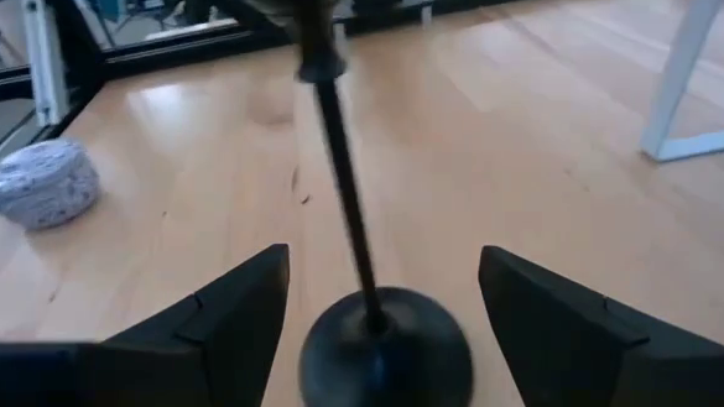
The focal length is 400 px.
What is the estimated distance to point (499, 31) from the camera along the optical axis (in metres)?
0.426

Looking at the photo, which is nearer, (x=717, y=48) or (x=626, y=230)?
(x=626, y=230)

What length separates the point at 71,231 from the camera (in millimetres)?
259

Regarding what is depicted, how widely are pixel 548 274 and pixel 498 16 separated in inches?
17.98

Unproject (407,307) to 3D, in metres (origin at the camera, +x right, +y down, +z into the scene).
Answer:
(0.019, 0.044, 0.171)

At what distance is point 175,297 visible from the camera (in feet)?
0.673

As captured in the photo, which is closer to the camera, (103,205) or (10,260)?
(10,260)

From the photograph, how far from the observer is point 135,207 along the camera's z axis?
0.271 meters

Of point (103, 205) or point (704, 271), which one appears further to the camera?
point (103, 205)

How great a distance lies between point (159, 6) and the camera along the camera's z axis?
160.5cm

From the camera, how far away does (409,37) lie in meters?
0.447

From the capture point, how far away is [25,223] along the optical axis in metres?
0.254

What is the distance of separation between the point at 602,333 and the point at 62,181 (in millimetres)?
299

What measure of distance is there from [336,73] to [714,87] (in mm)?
334

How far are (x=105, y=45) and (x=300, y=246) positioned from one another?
441 mm

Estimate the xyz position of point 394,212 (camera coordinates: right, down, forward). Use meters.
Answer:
(0.018, 0.005, 0.233)

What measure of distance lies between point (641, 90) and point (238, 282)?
33.5 centimetres

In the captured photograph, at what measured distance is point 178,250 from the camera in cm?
23.2

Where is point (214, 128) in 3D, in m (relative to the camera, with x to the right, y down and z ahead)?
(-0.128, -0.066, 0.344)

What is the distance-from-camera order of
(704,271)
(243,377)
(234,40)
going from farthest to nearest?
(234,40)
(704,271)
(243,377)

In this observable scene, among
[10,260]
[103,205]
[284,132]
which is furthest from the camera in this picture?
[284,132]

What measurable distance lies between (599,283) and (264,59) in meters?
0.406

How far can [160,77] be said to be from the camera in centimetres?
46.3
